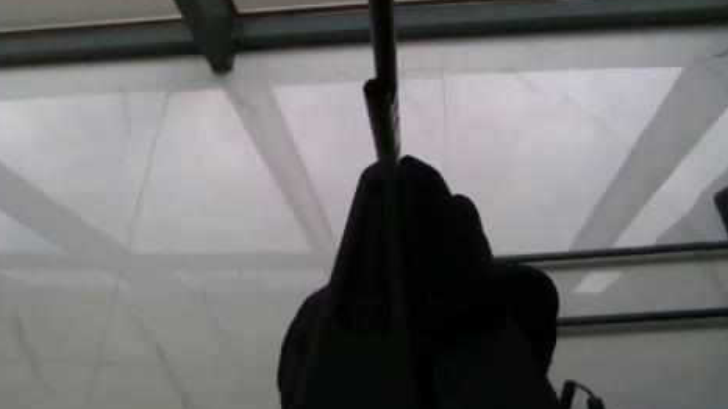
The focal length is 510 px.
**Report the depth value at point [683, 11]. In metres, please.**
1.34 meters

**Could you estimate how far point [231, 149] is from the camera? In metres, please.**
1.33 meters

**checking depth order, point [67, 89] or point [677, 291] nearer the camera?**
Point [677, 291]

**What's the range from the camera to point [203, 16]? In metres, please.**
1.25 meters

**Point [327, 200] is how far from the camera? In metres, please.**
1.24 meters

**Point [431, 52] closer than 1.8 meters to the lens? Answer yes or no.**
Yes

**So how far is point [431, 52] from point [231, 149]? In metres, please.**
0.61 meters

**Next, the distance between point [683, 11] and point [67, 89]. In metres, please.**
1.73 meters

